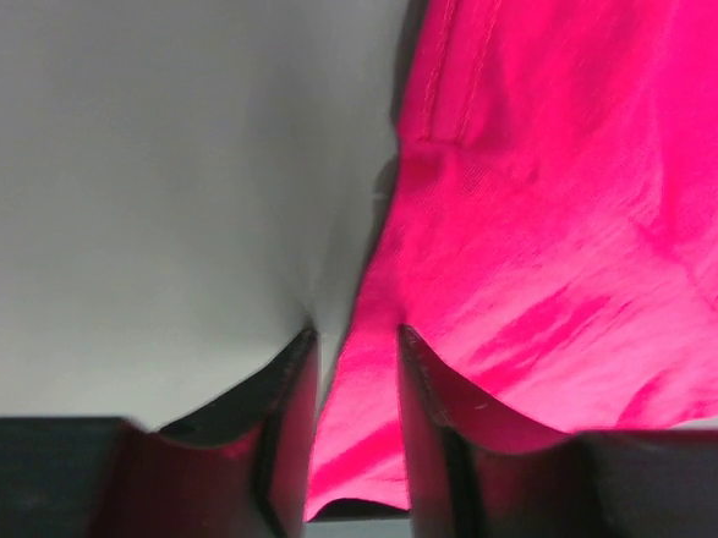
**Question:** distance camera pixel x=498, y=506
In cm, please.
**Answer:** 4.8 centimetres

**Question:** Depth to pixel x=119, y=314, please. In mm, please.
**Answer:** 126 millimetres

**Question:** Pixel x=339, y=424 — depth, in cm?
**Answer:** 17.2 centimetres

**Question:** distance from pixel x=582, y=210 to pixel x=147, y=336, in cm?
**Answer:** 12.3 centimetres

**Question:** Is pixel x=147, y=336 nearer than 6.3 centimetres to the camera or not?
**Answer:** No

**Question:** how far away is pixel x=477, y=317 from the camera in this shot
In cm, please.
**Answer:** 14.2 centimetres

